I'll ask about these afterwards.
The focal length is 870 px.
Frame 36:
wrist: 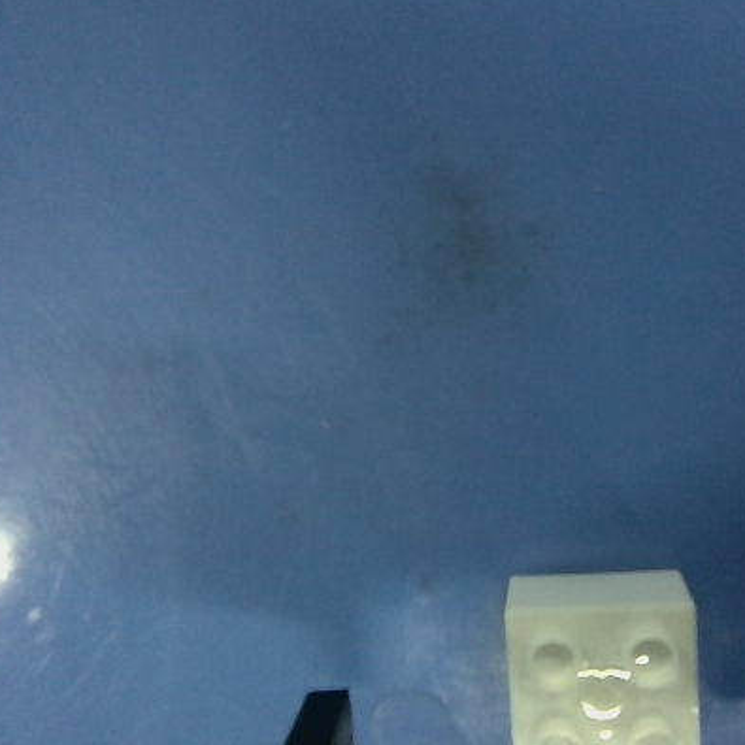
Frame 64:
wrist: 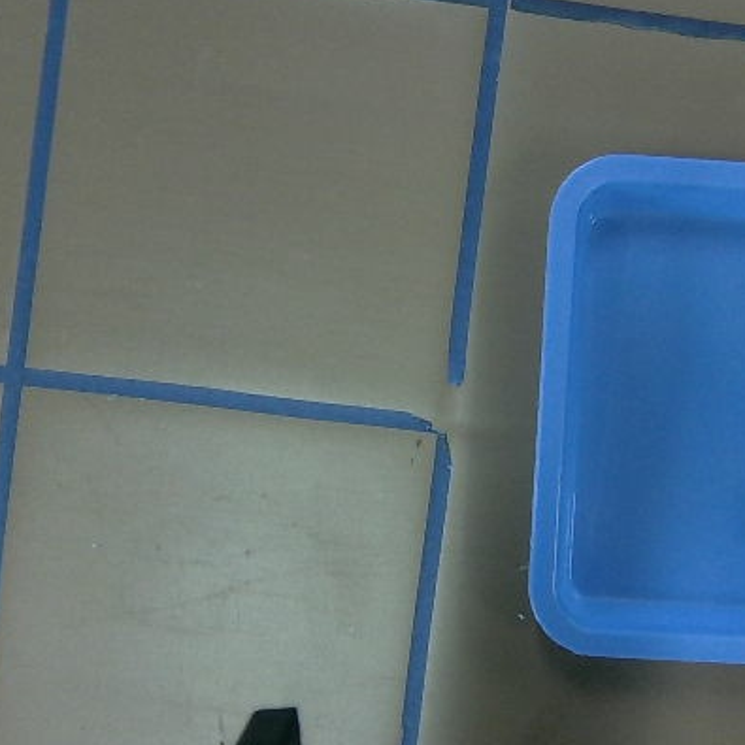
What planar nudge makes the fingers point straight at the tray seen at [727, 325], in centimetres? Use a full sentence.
To face the tray seen at [727, 325] head-on, the hand should translate 11.0 cm right and 6.2 cm up.
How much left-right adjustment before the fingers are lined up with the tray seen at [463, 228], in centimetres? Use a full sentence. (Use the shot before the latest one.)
Compared with the fingertips, the tray seen at [463, 228] sits off to the side by 2.0 cm left.
